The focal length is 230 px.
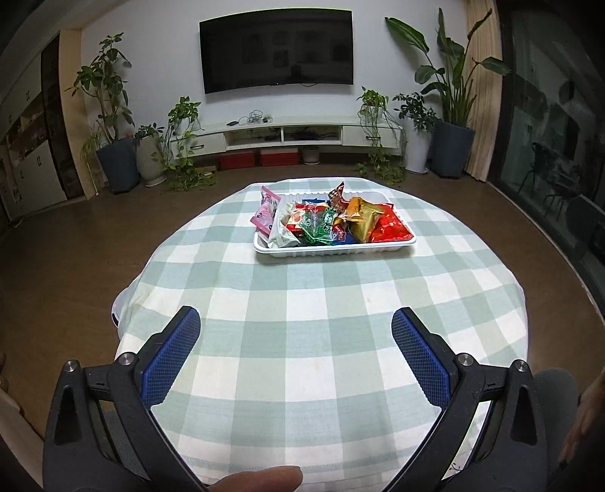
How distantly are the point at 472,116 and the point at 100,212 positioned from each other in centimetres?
379.5

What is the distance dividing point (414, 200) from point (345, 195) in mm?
197

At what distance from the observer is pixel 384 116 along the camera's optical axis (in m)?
1.699

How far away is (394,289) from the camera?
0.324 meters

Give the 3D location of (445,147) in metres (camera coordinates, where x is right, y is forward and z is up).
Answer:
(1.373, 1.684, 0.863)

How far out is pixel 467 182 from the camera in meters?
1.855

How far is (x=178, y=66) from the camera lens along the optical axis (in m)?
1.499

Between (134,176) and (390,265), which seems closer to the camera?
(390,265)

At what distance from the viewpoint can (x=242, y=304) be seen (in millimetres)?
316

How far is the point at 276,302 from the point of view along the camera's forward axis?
319mm

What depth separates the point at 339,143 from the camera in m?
1.817

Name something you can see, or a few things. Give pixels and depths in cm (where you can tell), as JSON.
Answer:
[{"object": "low white cabinet", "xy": [287, 136], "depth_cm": 190.9}, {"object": "pink packet", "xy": [267, 212], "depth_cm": 41.4}, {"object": "TV", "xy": [276, 49], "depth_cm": 150.8}, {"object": "glass door", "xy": [548, 133]}, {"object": "white tray", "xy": [407, 241], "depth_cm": 36.8}]

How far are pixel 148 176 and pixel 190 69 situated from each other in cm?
109.5

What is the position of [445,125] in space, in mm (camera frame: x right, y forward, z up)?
(1330, 1552, 1033)

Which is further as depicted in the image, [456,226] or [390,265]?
[456,226]

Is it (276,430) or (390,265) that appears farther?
(390,265)

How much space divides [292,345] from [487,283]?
13.81 inches

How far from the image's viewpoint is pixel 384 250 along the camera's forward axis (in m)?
0.387
